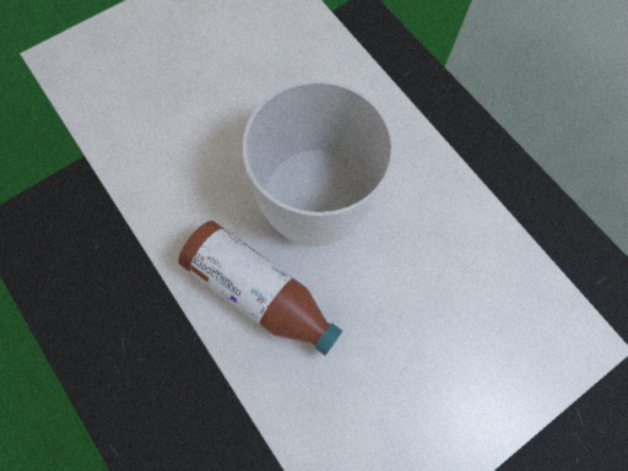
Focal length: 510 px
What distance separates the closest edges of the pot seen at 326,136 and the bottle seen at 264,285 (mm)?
31 millimeters
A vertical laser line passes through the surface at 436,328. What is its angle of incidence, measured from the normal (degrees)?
0°
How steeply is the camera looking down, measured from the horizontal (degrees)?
71°
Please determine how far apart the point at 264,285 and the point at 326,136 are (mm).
187 millimeters
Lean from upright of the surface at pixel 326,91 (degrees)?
1°
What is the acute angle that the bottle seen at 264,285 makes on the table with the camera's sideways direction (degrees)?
36°
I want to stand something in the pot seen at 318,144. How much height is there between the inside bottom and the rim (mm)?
115 millimeters
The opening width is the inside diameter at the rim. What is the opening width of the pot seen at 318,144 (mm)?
131 millimeters
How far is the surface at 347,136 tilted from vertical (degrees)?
6°
